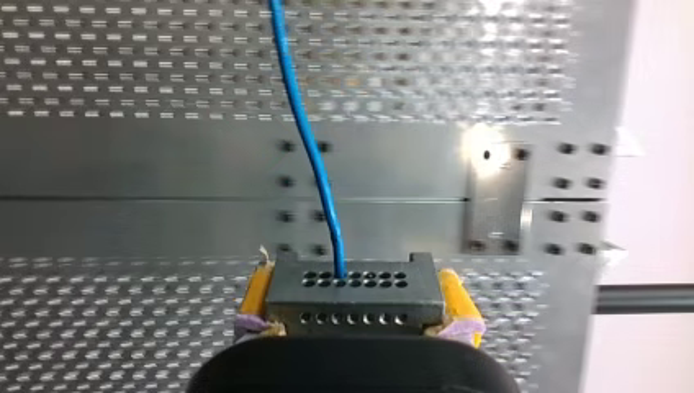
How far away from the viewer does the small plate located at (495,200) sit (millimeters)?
Maybe 435 mm.
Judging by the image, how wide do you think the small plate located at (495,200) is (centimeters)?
About 5.0 cm across.
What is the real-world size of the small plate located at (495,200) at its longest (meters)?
I'd guess 0.113 m.
